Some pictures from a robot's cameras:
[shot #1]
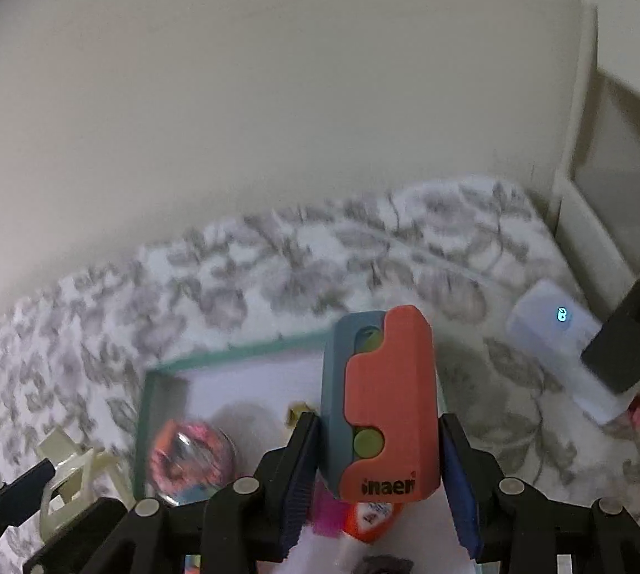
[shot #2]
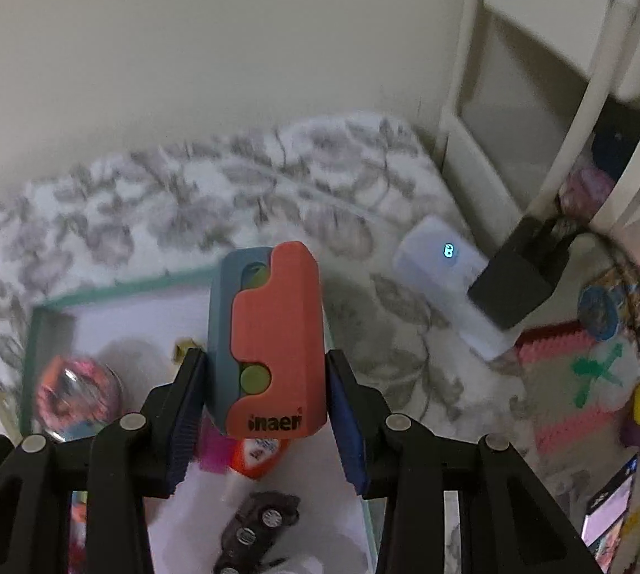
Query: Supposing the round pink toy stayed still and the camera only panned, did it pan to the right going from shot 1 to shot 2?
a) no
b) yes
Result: b
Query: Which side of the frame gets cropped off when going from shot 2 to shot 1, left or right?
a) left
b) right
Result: b
